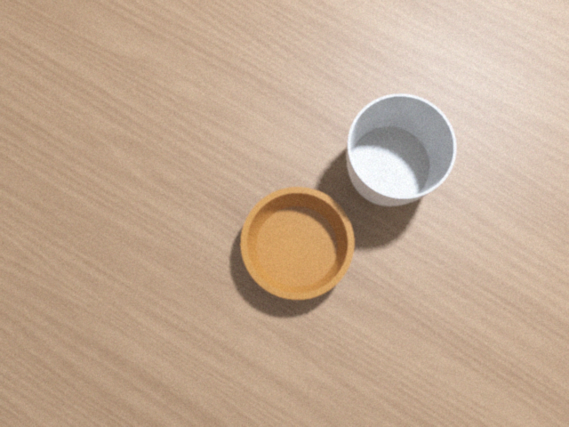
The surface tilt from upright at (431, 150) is 9 deg.
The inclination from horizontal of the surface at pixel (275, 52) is 0 deg.
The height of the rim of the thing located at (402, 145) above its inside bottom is 1.9 inches.
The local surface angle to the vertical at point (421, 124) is 6 deg.
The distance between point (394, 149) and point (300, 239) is 3.6 inches.
